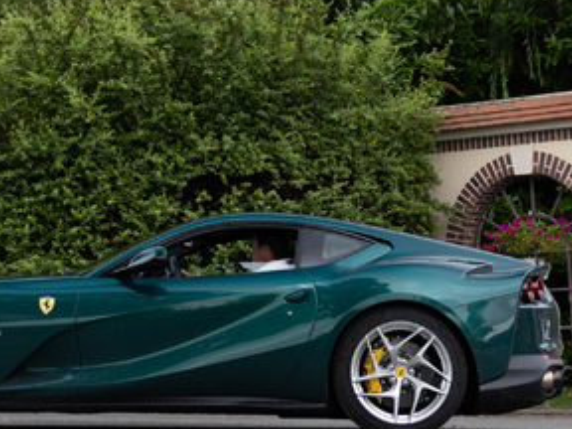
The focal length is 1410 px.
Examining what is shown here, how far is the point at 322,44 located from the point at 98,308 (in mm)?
5649

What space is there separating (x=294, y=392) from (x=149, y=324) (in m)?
1.00

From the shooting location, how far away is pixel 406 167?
14.0m

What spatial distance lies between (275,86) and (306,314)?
5273mm

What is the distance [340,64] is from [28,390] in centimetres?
603

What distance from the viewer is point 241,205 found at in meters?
13.2

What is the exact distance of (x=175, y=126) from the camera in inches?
520

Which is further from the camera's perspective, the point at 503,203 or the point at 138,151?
the point at 503,203

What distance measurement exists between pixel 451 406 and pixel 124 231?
4.98m

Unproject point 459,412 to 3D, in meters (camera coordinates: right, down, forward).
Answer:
(1.08, 1.23, 8.80)

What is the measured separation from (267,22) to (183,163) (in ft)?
5.77

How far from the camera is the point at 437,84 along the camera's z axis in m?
14.6

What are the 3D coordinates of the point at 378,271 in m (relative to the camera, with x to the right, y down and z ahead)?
(0.57, 0.35, 8.77)

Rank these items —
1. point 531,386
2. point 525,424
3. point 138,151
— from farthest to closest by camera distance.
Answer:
point 138,151 > point 525,424 > point 531,386

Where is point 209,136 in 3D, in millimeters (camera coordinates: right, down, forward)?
(-713, -731, 13111)

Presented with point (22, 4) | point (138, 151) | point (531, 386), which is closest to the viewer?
point (531, 386)

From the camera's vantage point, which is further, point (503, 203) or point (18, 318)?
point (503, 203)

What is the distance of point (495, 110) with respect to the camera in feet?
45.9

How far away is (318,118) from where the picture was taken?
13718 mm

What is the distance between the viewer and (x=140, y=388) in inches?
344

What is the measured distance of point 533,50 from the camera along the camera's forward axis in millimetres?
18282

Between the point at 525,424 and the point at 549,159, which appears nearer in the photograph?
the point at 525,424

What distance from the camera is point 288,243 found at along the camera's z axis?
9.12m
